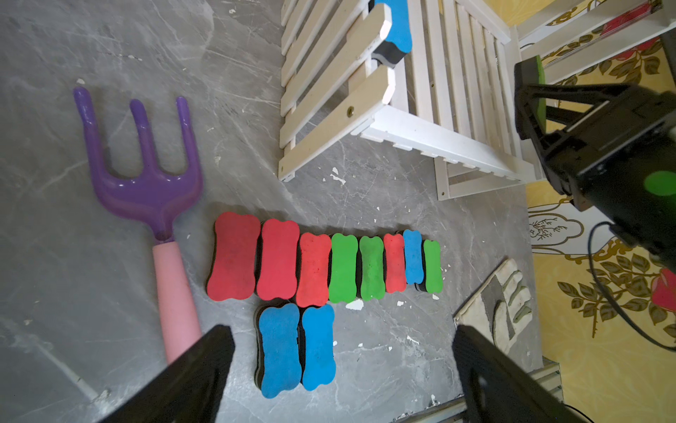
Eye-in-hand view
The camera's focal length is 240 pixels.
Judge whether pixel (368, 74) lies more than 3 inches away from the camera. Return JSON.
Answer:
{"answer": true}
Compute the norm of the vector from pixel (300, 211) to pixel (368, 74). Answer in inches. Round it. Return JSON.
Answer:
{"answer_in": 6}
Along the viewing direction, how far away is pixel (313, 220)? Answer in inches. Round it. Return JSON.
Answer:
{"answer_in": 11}
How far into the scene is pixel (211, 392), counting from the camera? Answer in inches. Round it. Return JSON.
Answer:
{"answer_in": 3}
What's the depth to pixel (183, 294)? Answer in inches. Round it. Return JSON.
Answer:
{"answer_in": 7}
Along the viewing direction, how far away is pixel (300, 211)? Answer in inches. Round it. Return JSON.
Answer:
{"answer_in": 11}
